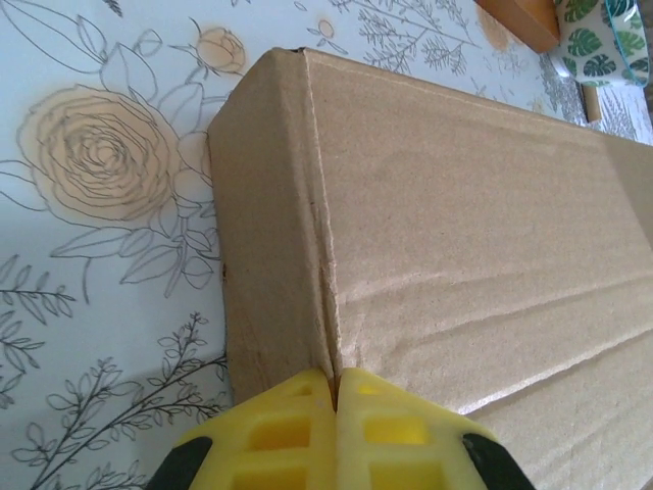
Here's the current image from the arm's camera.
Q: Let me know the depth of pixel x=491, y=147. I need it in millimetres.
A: 160 millimeters
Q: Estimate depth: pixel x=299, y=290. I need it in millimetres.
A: 98 millimeters
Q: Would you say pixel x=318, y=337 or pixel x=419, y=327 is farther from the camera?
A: pixel x=419, y=327
